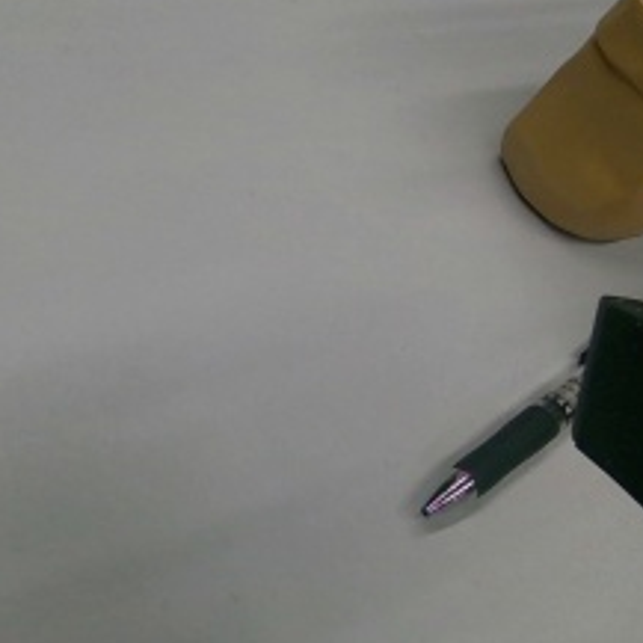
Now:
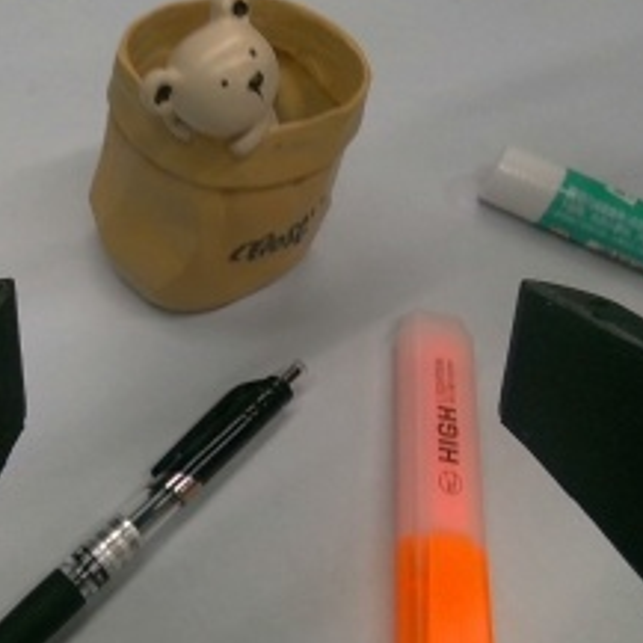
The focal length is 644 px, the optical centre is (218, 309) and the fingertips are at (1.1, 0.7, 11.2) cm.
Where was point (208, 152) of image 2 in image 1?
out of view
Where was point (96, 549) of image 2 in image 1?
[567, 396]
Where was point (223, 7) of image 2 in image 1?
out of view
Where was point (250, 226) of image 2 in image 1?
out of view
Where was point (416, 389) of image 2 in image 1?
out of view
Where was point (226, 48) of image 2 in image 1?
out of view
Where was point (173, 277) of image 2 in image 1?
[604, 203]
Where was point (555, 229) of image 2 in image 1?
out of view
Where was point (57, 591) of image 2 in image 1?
[538, 418]
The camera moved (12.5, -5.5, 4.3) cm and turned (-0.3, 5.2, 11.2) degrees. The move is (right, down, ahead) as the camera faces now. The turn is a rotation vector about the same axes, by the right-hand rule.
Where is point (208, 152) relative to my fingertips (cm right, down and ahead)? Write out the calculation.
Match in image 1: out of view, so can't triangulate
Depth by eye ≈ 16.9 cm
Right of the camera = (x − centre x) × depth / focal length = (208 − 218) × 16.9 / 644 = -0.3 cm
Down from the camera = (y − centre y) × depth / focal length = (152 − 309) × 16.9 / 644 = -4.1 cm
From the fingertips = (right, down, depth) − fingertips = (-0.3, -4.1, 16.9) − (1.1, 0.7, 11.2) = (-1.4, -4.8, 5.7) cm
Between the fingers? no
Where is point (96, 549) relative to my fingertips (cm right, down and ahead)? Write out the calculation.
Match in image 1: (567, 396)
Lens distortion: small
With the camera's turn undone = (567, 396) rotated by (0.3, -5.2, -11.2) degrees = (504, 328)
Disparity in x = 504 − 96 = 408 px
Pixels from centre = 504 − 218 = 286 px
Depth = (focal length × move right − pixels from centre × move ahead) / disparity = (644 × 12.5 − 286 × 4.3) / 408 = (8050 − 1229.8) / 408 = 6820.2 / 408 = 16.7 cm
Right of the camera = (x − centre x) × depth / focal length = (96 − 218) × 16.7 / 644 = -3.2 cm
Down from the camera = (y − centre y) × depth / focal length = (549 − 309) × 16.7 / 644 = 6.2 cm
From the fingertips = (right, down, depth) − fingertips = (-3.2, 6.2, 16.7) − (1.1, 0.7, 11.2) = (-4.3, 5.5, 5.5) cm
Between the fingers? no
